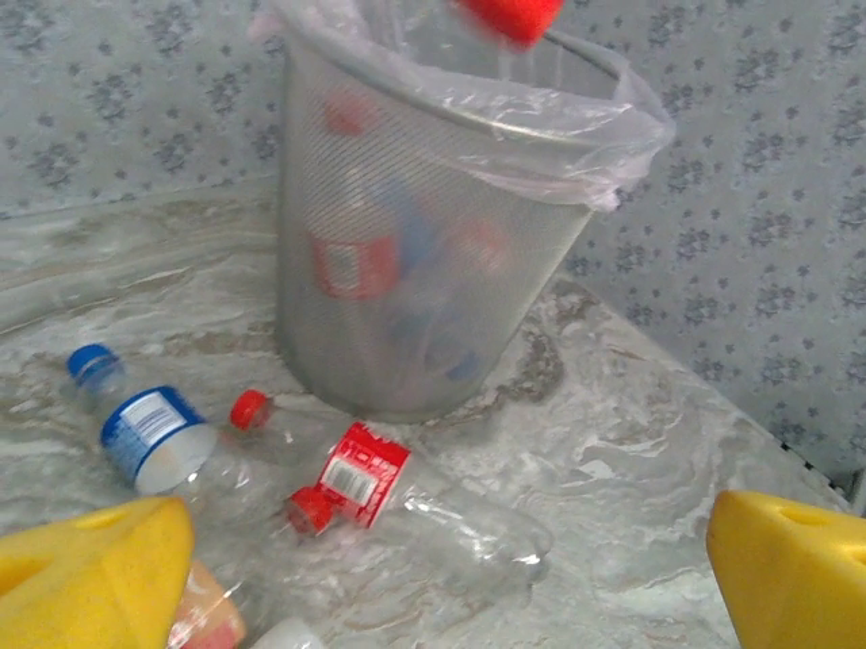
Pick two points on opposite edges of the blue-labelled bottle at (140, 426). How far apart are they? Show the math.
True size: about 16.1 cm
Edges: (67, 365), (244, 513)
Apparent size = sqrt((244 - 67)^2 + (513 - 365)^2) = 231 px
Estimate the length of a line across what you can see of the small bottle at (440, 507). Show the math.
True size: about 21.7 cm
Edges: (269, 452), (551, 543)
Apparent size = sqrt((551 - 269)^2 + (543 - 452)^2) = 296 px
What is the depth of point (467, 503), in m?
0.36
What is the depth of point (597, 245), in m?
0.76
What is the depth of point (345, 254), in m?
0.33
